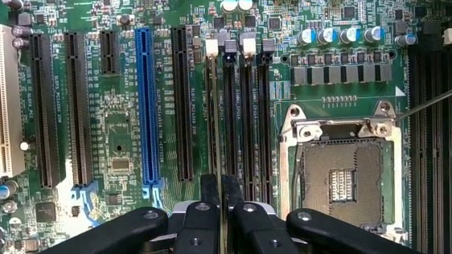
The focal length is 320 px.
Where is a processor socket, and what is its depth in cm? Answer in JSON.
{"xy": [343, 177], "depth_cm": 19.5}
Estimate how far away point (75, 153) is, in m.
0.19
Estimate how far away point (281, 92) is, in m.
0.19
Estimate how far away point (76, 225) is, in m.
0.19
